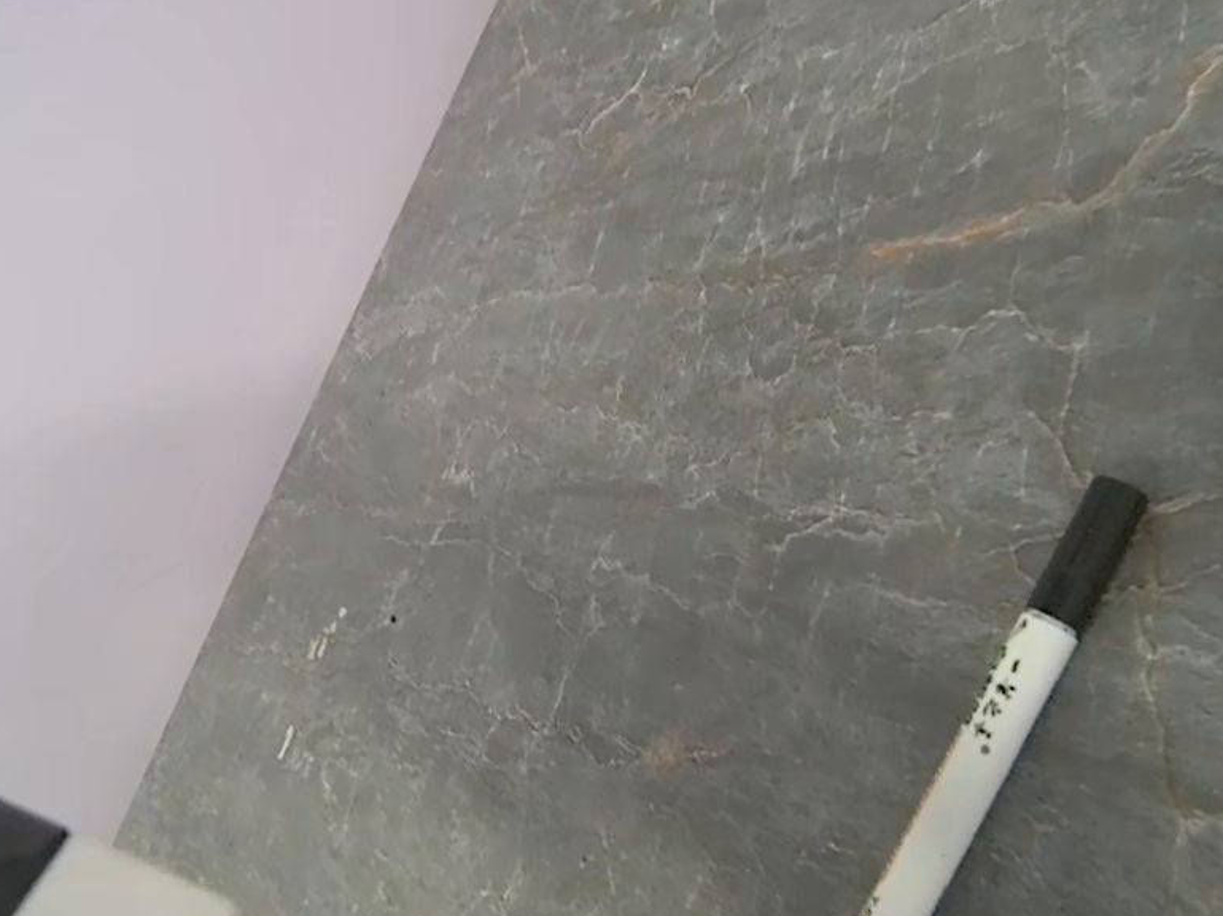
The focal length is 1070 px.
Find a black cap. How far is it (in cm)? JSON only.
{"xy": [1096, 541], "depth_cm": 24.9}
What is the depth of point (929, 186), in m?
0.34
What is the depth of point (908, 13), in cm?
37.7
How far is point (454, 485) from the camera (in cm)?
50.6
